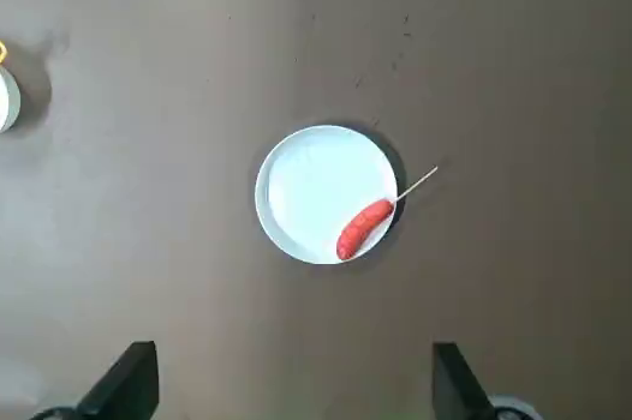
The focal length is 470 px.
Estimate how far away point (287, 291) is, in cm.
64.3
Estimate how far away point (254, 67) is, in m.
0.589
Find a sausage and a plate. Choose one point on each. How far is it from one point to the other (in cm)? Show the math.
Sausage: pixel (376, 213), depth ≈ 59.6 cm
Plate: pixel (326, 171), depth ≈ 61.0 cm
Difference in the image plane ≈ 8.4 cm
Depth difference = 61.0 − 59.6 = 1.4 cm
Straight-line distance = √(difference in the image plane² + depth difference²) = √(8.4² + 1.4²) = 8.5 cm
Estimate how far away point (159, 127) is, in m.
0.599
